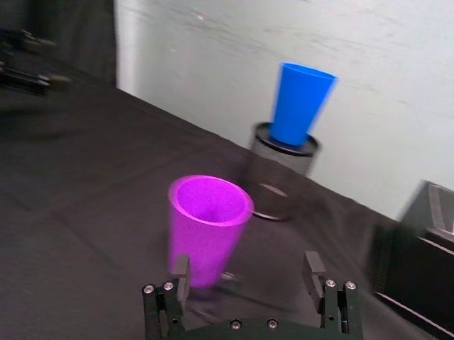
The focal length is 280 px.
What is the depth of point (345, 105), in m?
0.682
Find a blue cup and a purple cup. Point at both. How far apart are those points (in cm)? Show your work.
Blue cup: at (305, 86), depth ≈ 28.9 cm
Purple cup: at (211, 209), depth ≈ 26.4 cm
Difference across the image ≈ 15.6 cm
Depth difference = 28.9 - 26.4 = 2.5 cm
Straight-line distance = √(difference across the image² + depth difference²) = √(15.6² + 2.5²) = 15.8 cm
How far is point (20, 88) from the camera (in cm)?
31.6
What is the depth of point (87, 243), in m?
0.257
